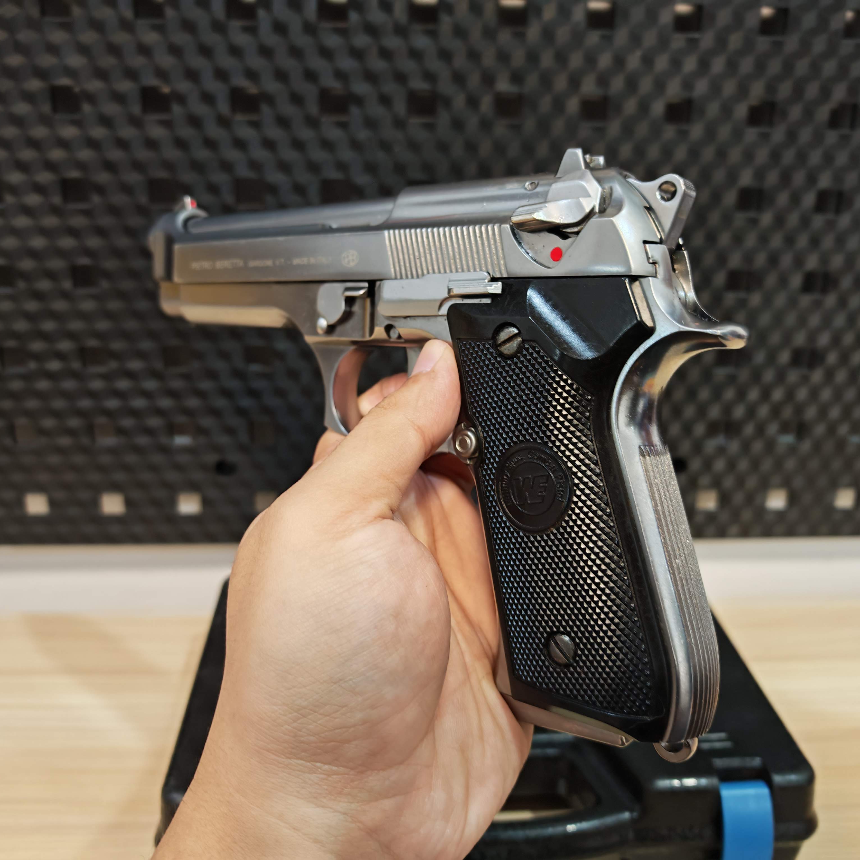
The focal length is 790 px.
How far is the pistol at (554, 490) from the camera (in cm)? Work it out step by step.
Edge pixels: (570, 147), (570, 733)
Physical size ≈ 17.9 cm
Apparent size = 733 − 147 = 586 px
Distance from the camera = focal length × physical size ÷ apparent size = 790 × 17.9 ÷ 586 = 24.1 cm
